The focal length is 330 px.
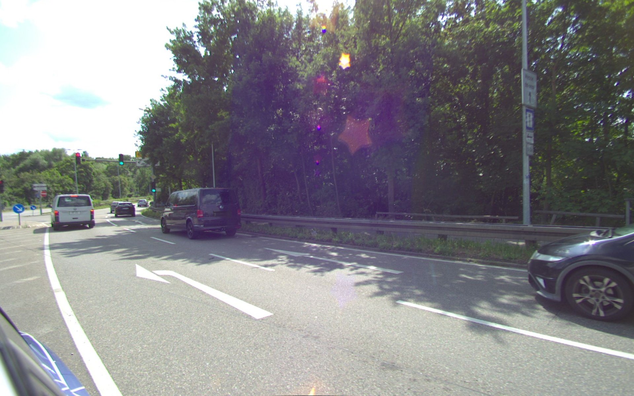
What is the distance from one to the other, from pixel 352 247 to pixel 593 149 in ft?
24.9

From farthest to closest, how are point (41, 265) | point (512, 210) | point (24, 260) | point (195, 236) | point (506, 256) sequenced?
1. point (512, 210)
2. point (195, 236)
3. point (24, 260)
4. point (41, 265)
5. point (506, 256)

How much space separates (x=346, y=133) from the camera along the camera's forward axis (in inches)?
714

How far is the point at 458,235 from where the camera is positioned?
8141mm

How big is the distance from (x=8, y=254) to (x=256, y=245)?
7.41 metres

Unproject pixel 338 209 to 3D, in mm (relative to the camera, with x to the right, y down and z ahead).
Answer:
(1498, 678, 18309)

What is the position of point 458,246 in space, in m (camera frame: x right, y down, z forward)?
(3.63, 1.18, 8.15)

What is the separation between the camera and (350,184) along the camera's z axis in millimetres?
22355

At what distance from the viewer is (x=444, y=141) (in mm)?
15930

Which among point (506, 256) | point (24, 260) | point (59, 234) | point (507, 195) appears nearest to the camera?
point (506, 256)

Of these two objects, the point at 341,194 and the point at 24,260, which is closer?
the point at 24,260

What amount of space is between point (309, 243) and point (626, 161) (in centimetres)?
900

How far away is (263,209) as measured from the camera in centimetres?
2163

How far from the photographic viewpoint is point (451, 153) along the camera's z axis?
48.3 feet

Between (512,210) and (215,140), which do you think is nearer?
(512,210)

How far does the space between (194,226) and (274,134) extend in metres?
5.92

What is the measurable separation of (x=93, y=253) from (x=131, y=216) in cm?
2427

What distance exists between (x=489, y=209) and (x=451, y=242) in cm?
626

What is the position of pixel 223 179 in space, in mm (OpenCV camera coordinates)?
(-7417, -1431, 27550)

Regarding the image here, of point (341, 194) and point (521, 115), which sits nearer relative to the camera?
point (521, 115)

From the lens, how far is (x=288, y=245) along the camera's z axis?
1098 centimetres

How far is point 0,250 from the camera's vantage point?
36.0 ft

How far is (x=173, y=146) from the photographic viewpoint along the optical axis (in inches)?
1047
